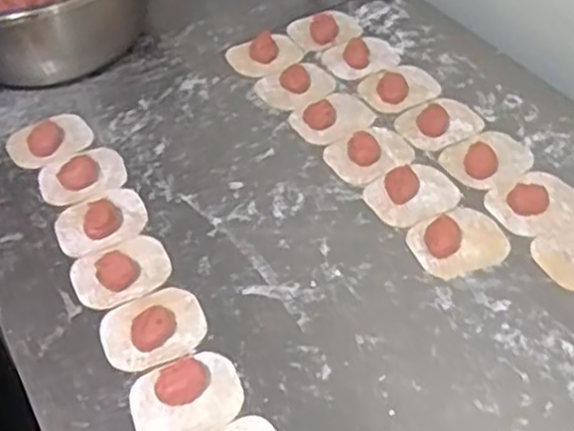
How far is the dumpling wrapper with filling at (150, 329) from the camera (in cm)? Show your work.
Edges: (102, 349), (202, 310)
Actual size ≈ 9.1 cm
Size in the image = √((202 − 102)² + (349 − 310)²) = 107 px
Focal length ≈ 730 px
Depth = focal length × actual size / size in the image = 730 × 9.1 / 107 = 62.1 cm
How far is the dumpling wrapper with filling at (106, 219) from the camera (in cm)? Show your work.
Edges: (57, 241), (144, 204)
Actual size ≈ 9.2 cm
Size in the image = √((144 − 57)² + (241 − 204)²) = 95 px
Depth = focal length × actual size / size in the image = 730 × 9.2 / 95 = 70.7 cm
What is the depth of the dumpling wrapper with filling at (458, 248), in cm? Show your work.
Edges: (417, 259), (500, 228)
Actual size ≈ 8.2 cm
Size in the image = √((500 − 417)² + (259 − 228)²) = 89 px
Depth = focal length × actual size / size in the image = 730 × 8.2 / 89 = 67.3 cm
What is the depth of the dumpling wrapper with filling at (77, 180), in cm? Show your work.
Edges: (40, 192), (124, 161)
Actual size ≈ 9.3 cm
Size in the image = √((124 − 40)² + (192 − 161)²) = 90 px
Depth = focal length × actual size / size in the image = 730 × 9.3 / 90 = 75.4 cm
